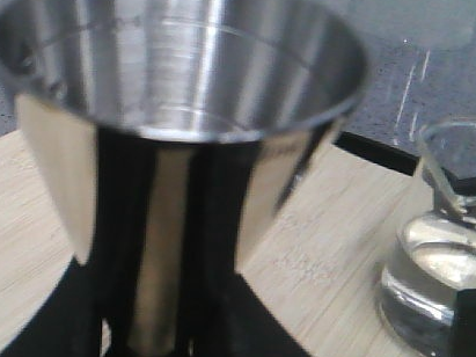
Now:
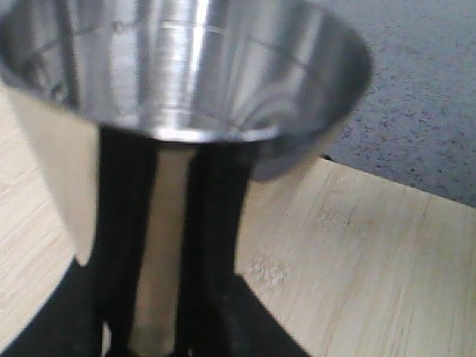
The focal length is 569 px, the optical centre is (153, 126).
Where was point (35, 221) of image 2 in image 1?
hidden
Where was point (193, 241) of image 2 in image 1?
on the gripper
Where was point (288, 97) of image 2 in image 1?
moved
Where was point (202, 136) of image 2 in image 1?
moved
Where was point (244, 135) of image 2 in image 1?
moved
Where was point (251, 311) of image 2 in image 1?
on the gripper
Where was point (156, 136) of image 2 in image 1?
moved
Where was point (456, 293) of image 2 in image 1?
out of view
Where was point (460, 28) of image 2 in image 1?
out of view
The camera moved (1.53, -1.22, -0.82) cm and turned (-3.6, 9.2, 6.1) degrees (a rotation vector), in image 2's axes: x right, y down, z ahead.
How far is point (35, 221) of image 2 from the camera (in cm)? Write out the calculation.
In image 1: hidden, so can't triangulate
Estimated depth ~ 23.7 cm
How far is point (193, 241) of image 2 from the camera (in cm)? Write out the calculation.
In image 1: it moves with the camera, so can't triangulate
Estimated depth ~ 7.5 cm
